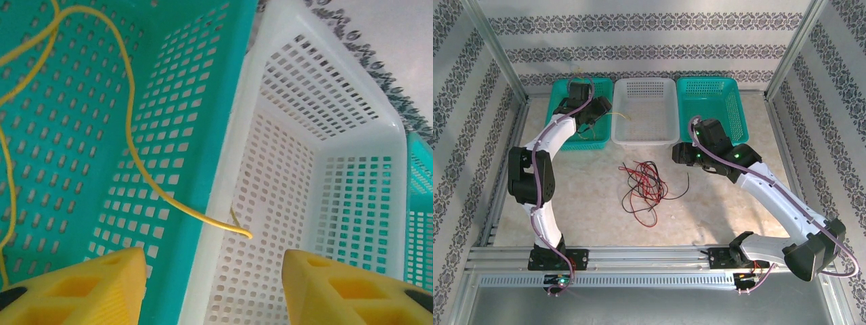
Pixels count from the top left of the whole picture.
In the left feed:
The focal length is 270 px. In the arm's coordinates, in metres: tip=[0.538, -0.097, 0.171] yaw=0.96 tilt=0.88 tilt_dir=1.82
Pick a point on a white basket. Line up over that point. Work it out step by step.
White basket: pixel (284, 203)
Where the gripper would land: (116, 236)
Error right in the picture ≈ 0.219 m
Error up in the picture ≈ 0.026 m
Picture right, in the arm's axes = (cos(yaw), sin(yaw)) = (cos(0.96), sin(0.96)) = (0.574, 0.819)
Picture up, in the arm's axes = (-sin(yaw), cos(yaw)) = (-0.819, 0.574)
Move = error right × picture right + error up × picture up = 0.219 × (0.574, 0.819) + 0.026 × (-0.819, 0.574) = (0.104, 0.194) m
Goal = tip + move = (0.538, -0.097) + (0.104, 0.194) = (0.642, 0.097) m
Distance to move = √(0.104² + 0.194²) = 0.220 m
Lined up to begin with (within 0.02 m)? 0.220 ≥ 0.02, so no
